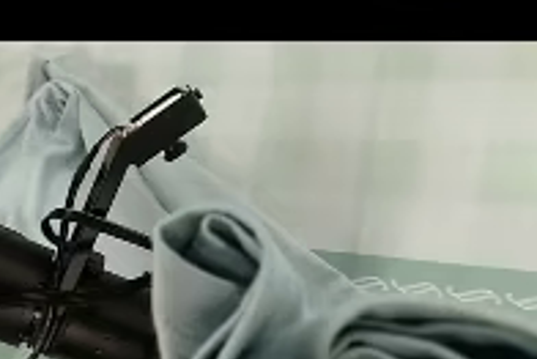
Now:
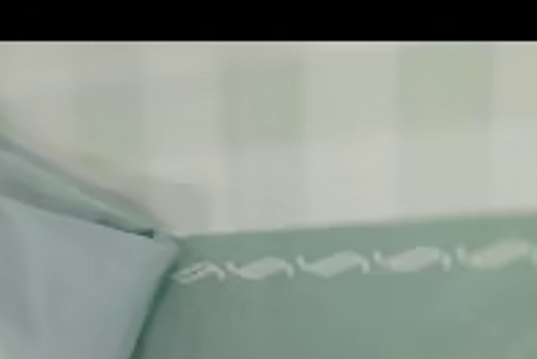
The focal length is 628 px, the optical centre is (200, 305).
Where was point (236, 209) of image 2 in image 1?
[352, 233]
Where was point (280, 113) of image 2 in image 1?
[401, 176]
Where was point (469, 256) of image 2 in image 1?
[510, 299]
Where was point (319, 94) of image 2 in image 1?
[431, 170]
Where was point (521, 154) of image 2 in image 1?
out of view
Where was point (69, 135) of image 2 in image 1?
[250, 159]
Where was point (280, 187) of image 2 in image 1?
[388, 225]
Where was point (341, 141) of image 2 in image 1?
[438, 203]
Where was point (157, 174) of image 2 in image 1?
[303, 197]
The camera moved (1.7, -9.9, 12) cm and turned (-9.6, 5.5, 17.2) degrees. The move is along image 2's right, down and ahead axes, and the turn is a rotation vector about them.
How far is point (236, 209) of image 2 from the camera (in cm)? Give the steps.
Same point in image 1: (352, 233)
Lens distortion: small
Without the rotation = (352, 233) rotated by (9.6, -5.5, -17.2) degrees = (250, 93)
Parallax in y = 93 - 209 = -116 px
Pixels from centre = 93 - 305 = -212 px
Depth = (focal length * move down - pixels from centre * move ahead) / parallax = (628 * (-9.9) - (-212) * 12) / (-116) = (-6217.2 - (-2544)) / (-116) = -3673.2 / (-116) = 31.7 cm
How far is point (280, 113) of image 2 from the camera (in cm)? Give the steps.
Same point in image 1: (401, 176)
Lens distortion: small
Without the rotation = (401, 176) rotated by (9.6, -5.5, -17.2) degrees = (282, 19)
Parallax in y = 19 - 113 = -94 px
Pixels from centre = 19 - 305 = -286 px
Depth = (focal length * move down - pixels from centre * move ahead) / parallax = (628 * (-9.9) - (-286) * 12) / (-94) = (-6217.2 - (-3432)) / (-94) = -2785.2 / (-94) = 29.6 cm
